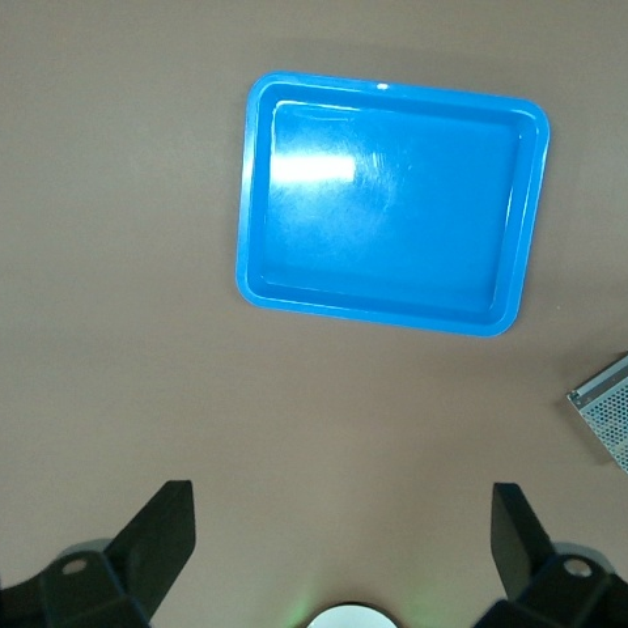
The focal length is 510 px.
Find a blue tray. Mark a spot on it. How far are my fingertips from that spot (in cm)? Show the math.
Where the fingertips would meet: pixel (342, 511), depth ≈ 16.4 cm
Blue tray: pixel (390, 203), depth ≈ 59.7 cm
Forward = object depth − fingertip depth = 59.7 − 16.4 = 43.3 cm
Right of the fingertips ≈ 2.9 cm
Down from the fingertips ≈ -19.9 cm
Straight-line distance = √(forward² + right² + down²) = √(43.3² + 2.9² + (-19.9)²) = 47.7 cm
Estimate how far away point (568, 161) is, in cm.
57.9
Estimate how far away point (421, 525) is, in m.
0.685
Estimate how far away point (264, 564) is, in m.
0.710
